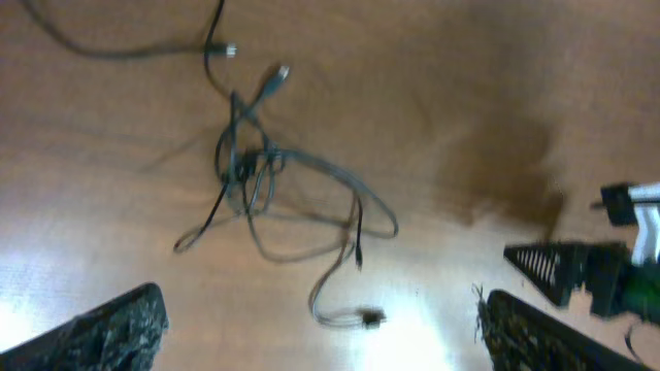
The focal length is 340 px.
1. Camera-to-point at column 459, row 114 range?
0.380 metres
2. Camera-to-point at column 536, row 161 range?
0.411 metres
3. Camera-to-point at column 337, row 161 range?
0.361 metres
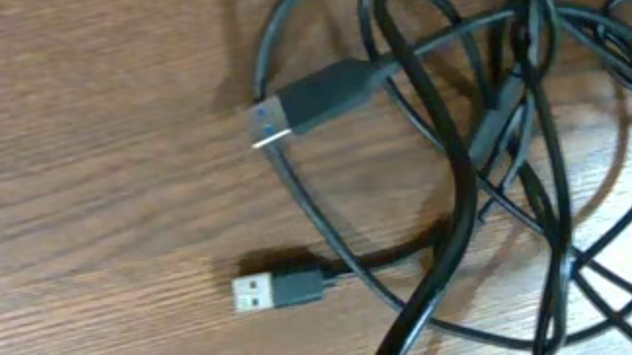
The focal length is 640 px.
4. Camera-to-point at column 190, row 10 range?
0.195 metres
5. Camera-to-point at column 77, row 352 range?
0.214 metres
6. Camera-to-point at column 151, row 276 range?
0.213 metres
